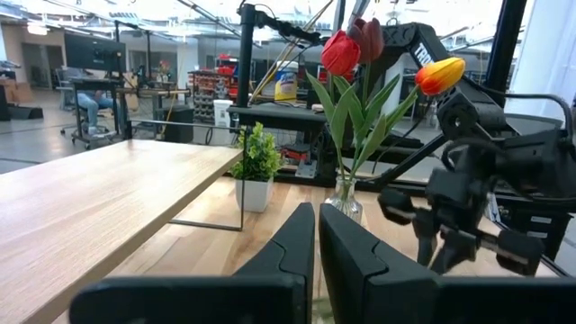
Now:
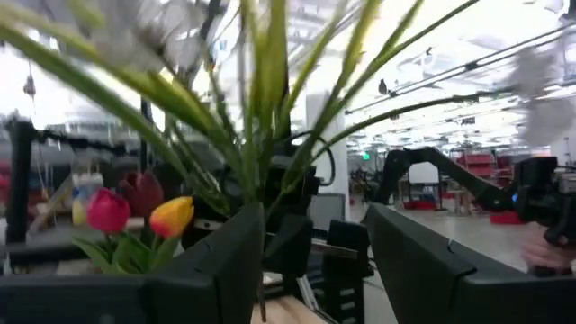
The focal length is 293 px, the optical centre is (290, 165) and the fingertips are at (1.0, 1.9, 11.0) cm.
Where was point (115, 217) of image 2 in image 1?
[348, 59]
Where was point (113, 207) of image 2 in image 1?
[349, 48]
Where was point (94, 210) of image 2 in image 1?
[331, 49]
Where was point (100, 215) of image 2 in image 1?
[336, 55]
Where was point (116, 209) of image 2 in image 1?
[351, 50]
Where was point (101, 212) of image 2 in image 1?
[337, 52]
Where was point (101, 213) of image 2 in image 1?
[337, 53]
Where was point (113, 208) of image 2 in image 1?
[349, 49]
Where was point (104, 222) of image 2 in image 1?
[339, 63]
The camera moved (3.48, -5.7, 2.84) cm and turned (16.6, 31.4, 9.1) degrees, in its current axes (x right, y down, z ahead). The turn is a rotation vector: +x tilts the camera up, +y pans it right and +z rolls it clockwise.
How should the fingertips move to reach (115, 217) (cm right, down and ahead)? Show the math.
In image 1: (348, 59)
Lens distortion: small
With the camera's turn undone = (348, 59) rotated by (-16.6, -31.4, -9.1) degrees = (172, 152)
Shift in y = 152 − 217 = -65 px
Pixels from centre = 152 − 165 = -13 px
Depth = (focal length × move down − pixels from centre × move ahead) / shift = (293 × (-5.7) − (-13) × 2.84) / (-65) = (-1670.1 − (-36.92)) / (-65) = -1633.18 / (-65) = 25.1 cm
Right of the camera ≈ -15.2 cm
Down from the camera ≈ 4.5 cm
From the fingertips = (right, down, depth) − fingertips = (-15.2, 4.5, 25.1) − (1.0, 1.9, 11.0) = (-16.2, 2.6, 14.1) cm
Between the fingers? no
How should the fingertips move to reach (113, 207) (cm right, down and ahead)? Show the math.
In image 1: (349, 48)
Lens distortion: small
With the camera's turn undone = (349, 48) rotated by (-16.6, -31.4, -9.1) degrees = (172, 142)
Shift in y = 142 − 207 = -65 px
Pixels from centre = 142 − 165 = -23 px
Depth = (focal length × move down − pixels from centre × move ahead) / shift = (293 × (-5.7) − (-23) × 2.84) / (-65) = (-1670.1 − (-65.32)) / (-65) = -1604.78 / (-65) = 24.7 cm
Right of the camera ≈ -15.1 cm
Down from the camera ≈ 3.6 cm
From the fingertips = (right, down, depth) − fingertips = (-15.1, 3.6, 24.7) − (1.0, 1.9, 11.0) = (-16.1, 1.7, 13.7) cm
Between the fingers? no
